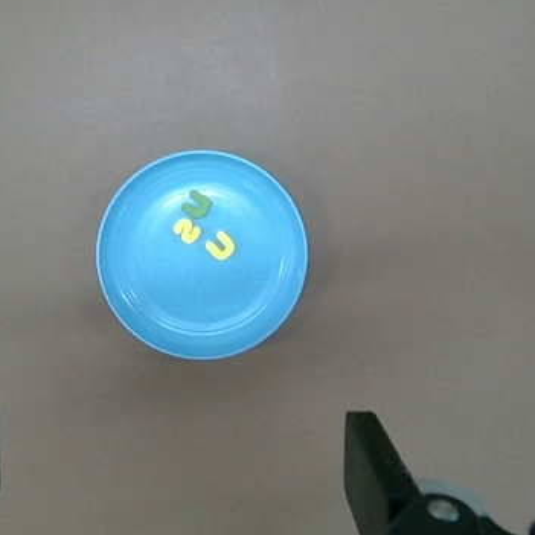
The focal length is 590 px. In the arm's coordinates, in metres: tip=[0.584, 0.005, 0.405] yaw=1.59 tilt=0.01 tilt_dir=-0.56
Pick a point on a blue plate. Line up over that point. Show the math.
Blue plate: at (200, 237)
Going straight down, the gripper lands at: (202, 226)
Error right in the image ≈ -0.002 m
Error up in the image ≈ -0.010 m
Image right, in the arm's axes = (cos(yaw), sin(yaw)) = (cos(1.59), sin(1.59)) = (-0.019, 1.000)
Image up, in the arm's axes = (-sin(yaw), cos(yaw)) = (-1.000, -0.019)
Move = error right × image right + error up × image up = -0.002 × (-0.019, 1.000) + (-0.010) × (-1.000, -0.019) = (0.010, -0.002) m
New position = tip + move = (0.584, 0.005) + (0.010, -0.002) = (0.594, 0.003) m
Length of the move = √(0.010² + (-0.002)²) = 0.010 m
Already lined up (within 0.02 m)? 0.010 < 0.02, so yes
